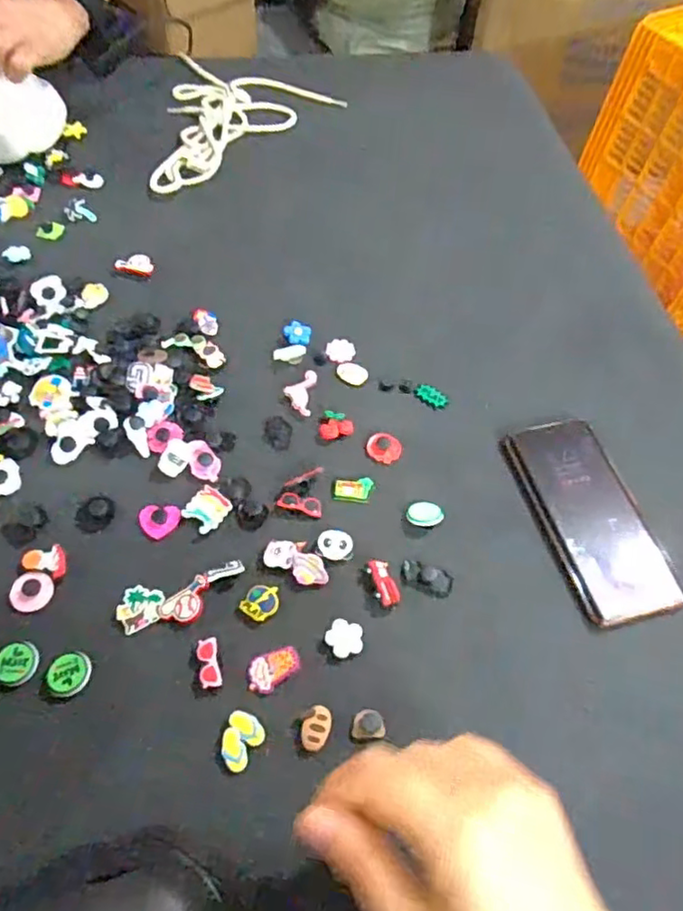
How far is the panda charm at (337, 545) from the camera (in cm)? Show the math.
Edge pixels: (316, 545), (353, 545)
Actual size ≈ 2.6 cm
Size in the image = 353 − 316 = 37 px
Focal length ≈ 620 px
Depth = focal length × actual size ÷ size in the image = 620 × 2.6 ÷ 37 = 43.6 cm
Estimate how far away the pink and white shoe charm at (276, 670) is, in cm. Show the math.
Edge pixels: (248, 689), (295, 649)
Actual size ≈ 3.8 cm
Size in the image = √((295 − 248)² + (689 − 649)²) = 62 px
Depth = focal length × actual size ÷ size in the image = 620 × 3.8 ÷ 62 = 38.0 cm
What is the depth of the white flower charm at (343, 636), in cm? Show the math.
Edge pixels: (341, 618), (341, 660)
Actual size ≈ 2.7 cm
Size in the image = 660 − 618 = 42 px
Depth = focal length × actual size ÷ size in the image = 620 × 2.7 ÷ 42 = 39.9 cm
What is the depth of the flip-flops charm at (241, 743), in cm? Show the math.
Edge pixels: (258, 719), (225, 769)
Actual size ≈ 3.5 cm
Size in the image = √((258 − 225)² + (769 − 719)²) = 60 px
Depth = focal length × actual size ÷ size in the image = 620 × 3.5 ÷ 60 = 36.2 cm
